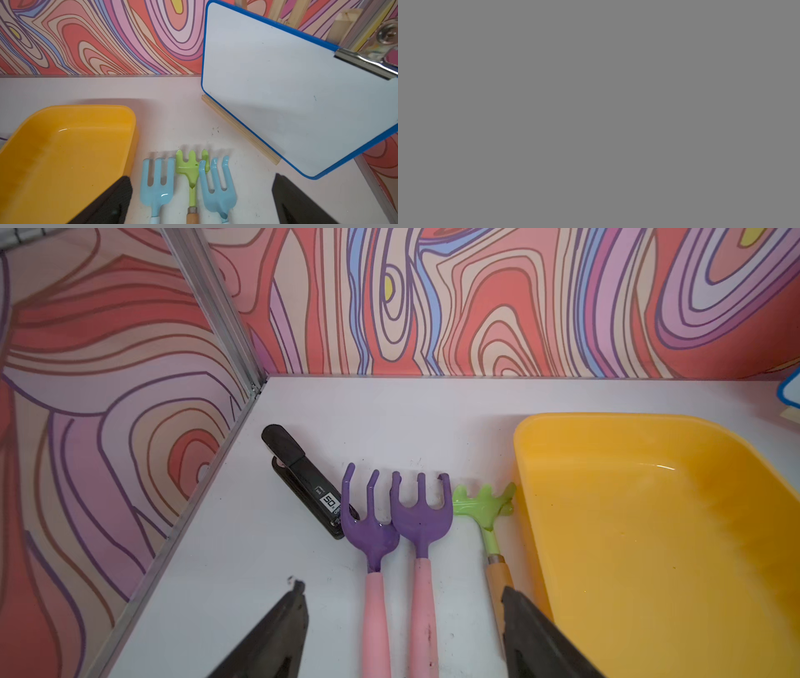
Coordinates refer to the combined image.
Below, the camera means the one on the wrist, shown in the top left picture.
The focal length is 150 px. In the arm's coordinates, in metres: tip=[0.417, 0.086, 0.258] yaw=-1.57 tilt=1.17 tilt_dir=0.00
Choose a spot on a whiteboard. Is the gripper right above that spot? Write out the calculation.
Whiteboard: at (300, 91)
Where the gripper would land: (203, 219)
Gap right in the image ≈ 0.136 m
Gap up in the image ≈ 0.126 m
Image right, in the arm's axes = (cos(yaw), sin(yaw)) = (cos(-1.57), sin(-1.57)) = (0.001, -1.000)
Image up, in the arm's axes = (-sin(yaw), cos(yaw)) = (1.000, 0.001)
Move = gap right × image right + gap up × image up = 0.136 × (0.001, -1.000) + 0.126 × (1.000, 0.001) = (0.126, -0.136) m
Target = tip + move = (0.417, 0.086) + (0.126, -0.136) = (0.543, -0.050) m
Length of the move = √(0.126² + (-0.136)²) = 0.185 m
Lined up (within 0.02 m)? 0.185 ≥ 0.02, so no
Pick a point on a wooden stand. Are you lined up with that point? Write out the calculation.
Wooden stand: at (241, 130)
Where the gripper would land: (203, 219)
Gap right in the image ≈ 0.081 m
Gap up in the image ≈ 0.144 m
Image right, in the arm's axes = (cos(yaw), sin(yaw)) = (cos(-1.57), sin(-1.57)) = (0.001, -1.000)
Image up, in the arm's axes = (-sin(yaw), cos(yaw)) = (1.000, 0.001)
Move = gap right × image right + gap up × image up = 0.081 × (0.001, -1.000) + 0.144 × (1.000, 0.001) = (0.144, -0.081) m
Target = tip + move = (0.417, 0.086) + (0.144, -0.081) = (0.561, 0.005) m
Length of the move = √(0.144² + (-0.081)²) = 0.165 m
Lined up (within 0.02 m)? 0.165 ≥ 0.02, so no
